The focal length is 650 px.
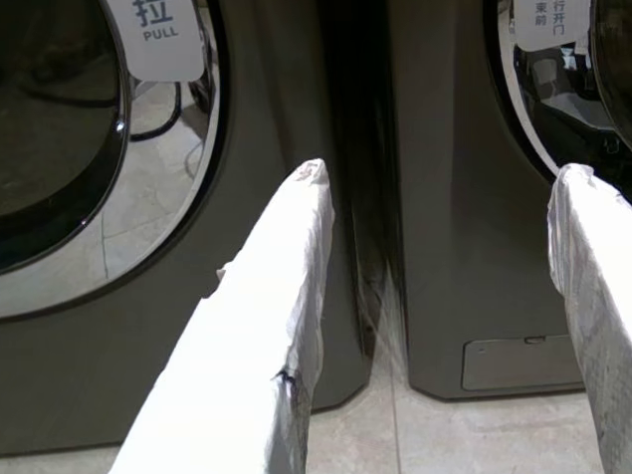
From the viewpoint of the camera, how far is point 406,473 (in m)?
0.79

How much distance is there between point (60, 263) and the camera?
1.935 feet

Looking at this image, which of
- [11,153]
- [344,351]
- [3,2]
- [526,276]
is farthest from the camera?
[344,351]

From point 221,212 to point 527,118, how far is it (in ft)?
0.89

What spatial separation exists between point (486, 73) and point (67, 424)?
645mm

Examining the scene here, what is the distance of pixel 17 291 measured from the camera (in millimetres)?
609

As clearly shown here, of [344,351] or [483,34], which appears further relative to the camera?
[344,351]

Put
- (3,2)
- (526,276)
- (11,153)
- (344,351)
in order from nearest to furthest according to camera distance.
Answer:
(3,2)
(11,153)
(526,276)
(344,351)

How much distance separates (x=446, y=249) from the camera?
0.62 metres

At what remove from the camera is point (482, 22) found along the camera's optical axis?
0.44 meters

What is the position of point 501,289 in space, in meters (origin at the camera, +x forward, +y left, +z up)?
(0.659, -0.195, -0.054)

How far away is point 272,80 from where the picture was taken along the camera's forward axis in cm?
48.9

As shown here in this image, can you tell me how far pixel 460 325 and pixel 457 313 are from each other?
0.02 meters

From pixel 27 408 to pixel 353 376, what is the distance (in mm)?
381

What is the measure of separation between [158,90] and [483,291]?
381mm

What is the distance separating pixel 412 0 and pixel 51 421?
650mm

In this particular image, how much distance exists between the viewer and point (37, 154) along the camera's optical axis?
525mm

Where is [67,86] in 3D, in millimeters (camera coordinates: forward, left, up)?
(477, 175, 108)

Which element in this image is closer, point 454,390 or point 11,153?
point 11,153

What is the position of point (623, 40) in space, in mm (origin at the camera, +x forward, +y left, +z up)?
(445, -224, 144)

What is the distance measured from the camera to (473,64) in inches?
18.26

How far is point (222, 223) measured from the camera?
0.58 m

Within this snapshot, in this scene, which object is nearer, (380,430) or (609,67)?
(609,67)
